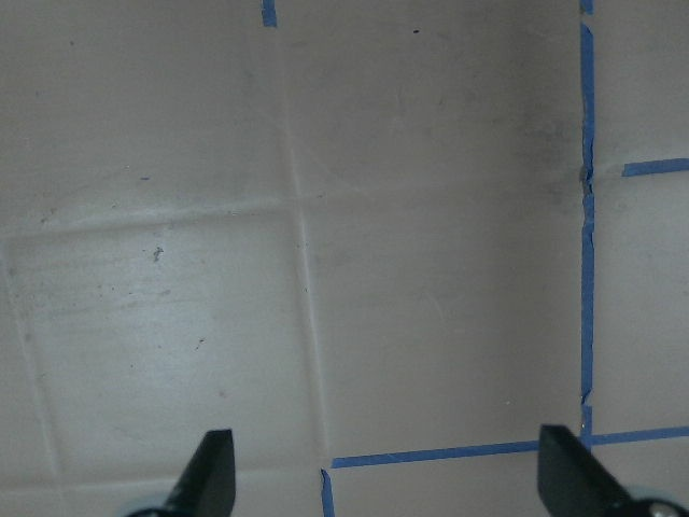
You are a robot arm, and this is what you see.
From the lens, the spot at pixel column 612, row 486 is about 11.2 cm away.
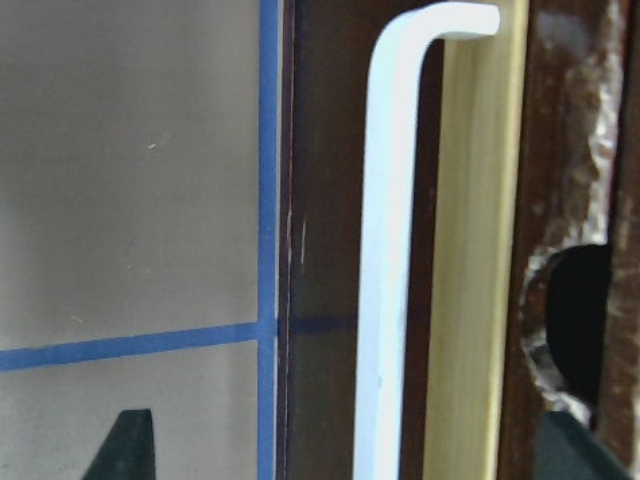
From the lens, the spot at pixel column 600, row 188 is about 14.6 cm away.
